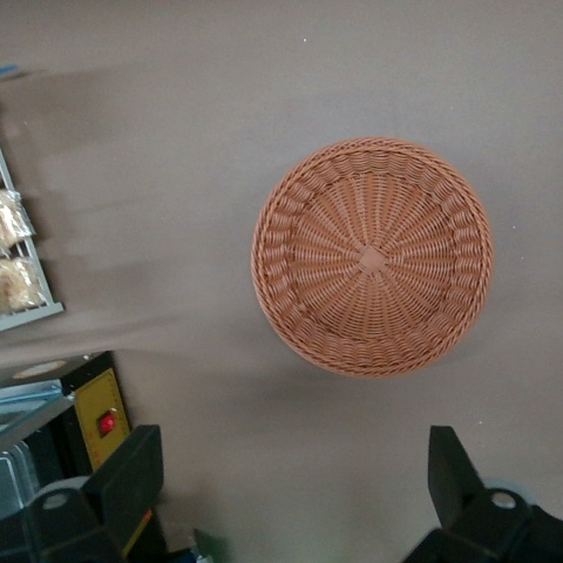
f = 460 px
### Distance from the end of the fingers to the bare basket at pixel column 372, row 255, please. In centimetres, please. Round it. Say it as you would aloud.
forty-four centimetres

